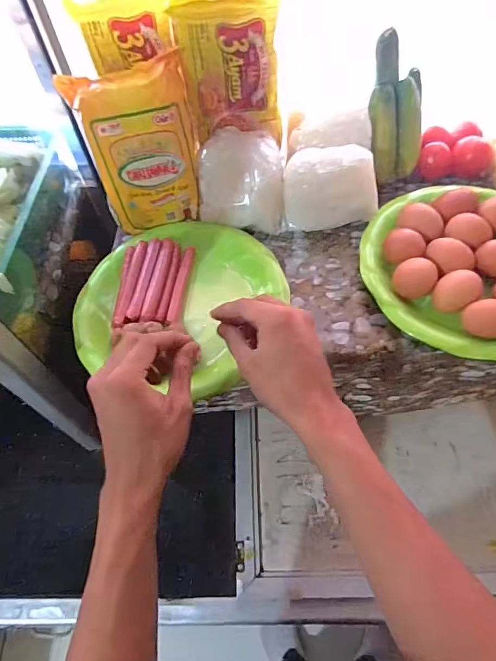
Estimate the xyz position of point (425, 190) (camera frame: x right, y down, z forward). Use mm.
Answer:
(227, -179, 544)

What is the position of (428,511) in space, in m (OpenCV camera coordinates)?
(0.259, 0.259, 0.608)

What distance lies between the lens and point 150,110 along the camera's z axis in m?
0.457

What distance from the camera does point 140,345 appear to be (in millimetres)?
340

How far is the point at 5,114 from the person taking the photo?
25.12 inches

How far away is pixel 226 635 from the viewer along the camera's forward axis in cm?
113.4

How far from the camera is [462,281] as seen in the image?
1.472 ft

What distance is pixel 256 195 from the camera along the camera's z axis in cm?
51.2

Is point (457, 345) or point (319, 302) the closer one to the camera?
point (457, 345)

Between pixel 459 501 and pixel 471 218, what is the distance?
394mm

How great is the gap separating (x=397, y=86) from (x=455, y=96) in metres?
0.120

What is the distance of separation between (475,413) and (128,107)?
60.7 cm

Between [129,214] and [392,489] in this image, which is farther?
[129,214]

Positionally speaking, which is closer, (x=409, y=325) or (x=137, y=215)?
(x=409, y=325)

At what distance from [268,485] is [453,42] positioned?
0.623 metres

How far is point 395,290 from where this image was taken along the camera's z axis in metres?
0.467

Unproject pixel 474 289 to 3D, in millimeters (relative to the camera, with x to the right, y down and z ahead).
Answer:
(238, -43, 447)

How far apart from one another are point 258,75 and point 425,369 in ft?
1.250

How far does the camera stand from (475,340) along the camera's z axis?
0.437 metres

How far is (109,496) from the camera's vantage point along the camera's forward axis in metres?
0.322

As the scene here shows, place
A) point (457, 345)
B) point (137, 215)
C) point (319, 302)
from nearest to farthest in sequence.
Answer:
point (457, 345) < point (319, 302) < point (137, 215)

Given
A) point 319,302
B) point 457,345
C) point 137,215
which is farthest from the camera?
point 137,215

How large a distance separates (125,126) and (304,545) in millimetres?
559
